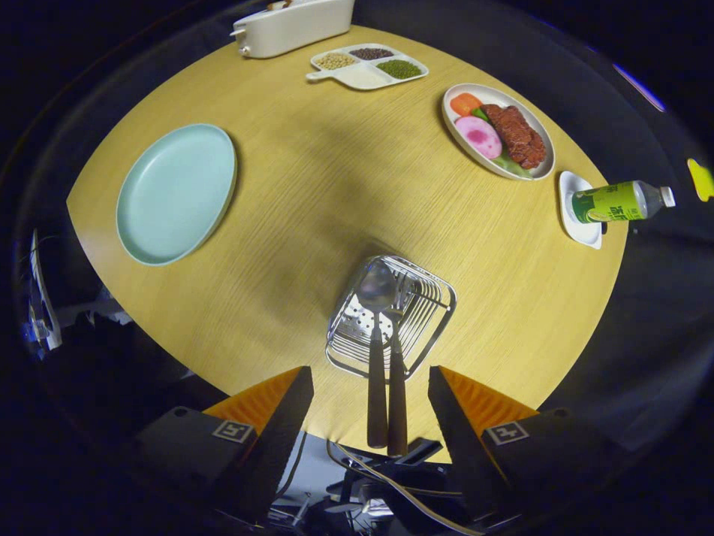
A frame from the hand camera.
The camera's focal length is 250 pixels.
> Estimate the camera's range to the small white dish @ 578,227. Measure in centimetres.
27.8 cm.
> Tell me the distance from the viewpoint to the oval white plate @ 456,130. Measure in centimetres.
24.6 cm.
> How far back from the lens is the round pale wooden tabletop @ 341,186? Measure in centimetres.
26.9 cm.
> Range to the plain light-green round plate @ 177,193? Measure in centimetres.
24.6 cm.
